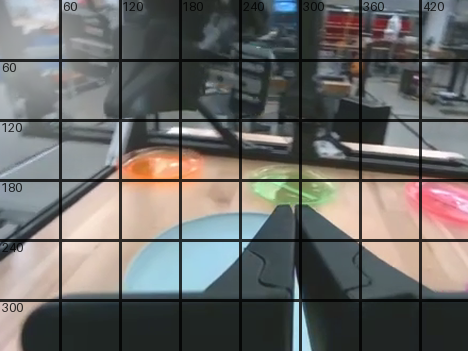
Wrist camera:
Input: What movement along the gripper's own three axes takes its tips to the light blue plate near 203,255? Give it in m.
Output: Left 0.072 m, down 0.180 m, forward 0.247 m.
